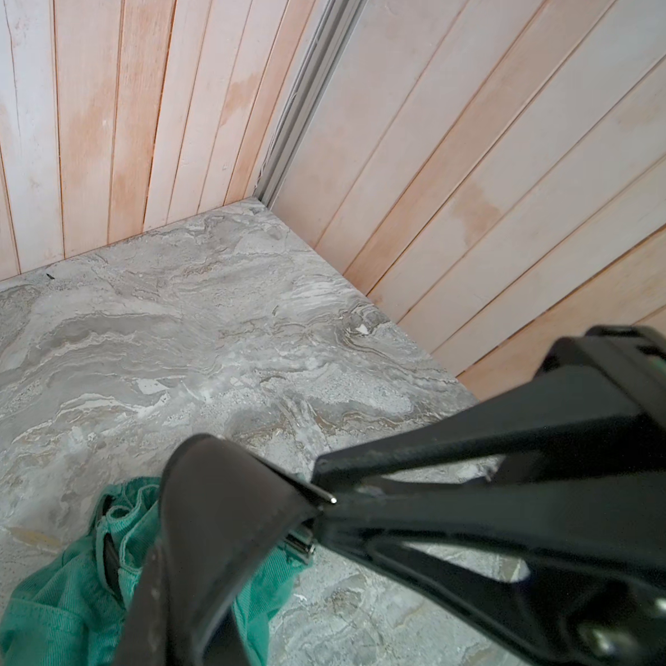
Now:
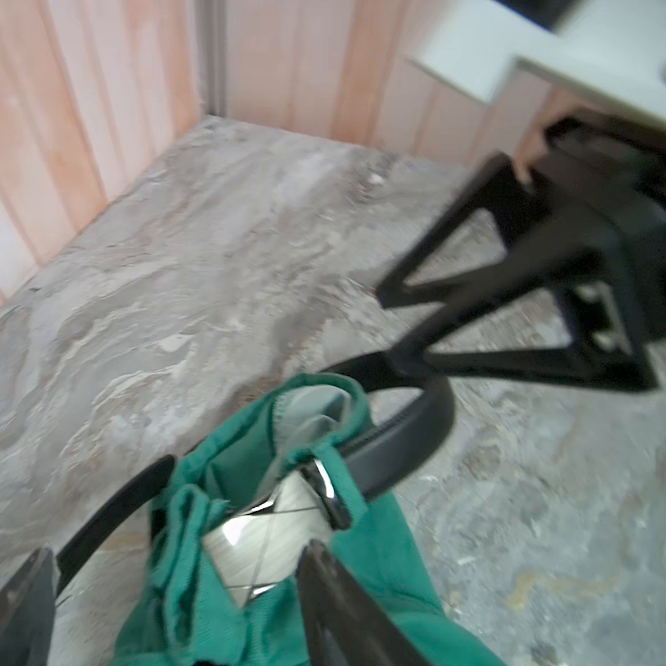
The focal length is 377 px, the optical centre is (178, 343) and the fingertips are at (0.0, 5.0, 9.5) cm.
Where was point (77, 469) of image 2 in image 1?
[26, 459]
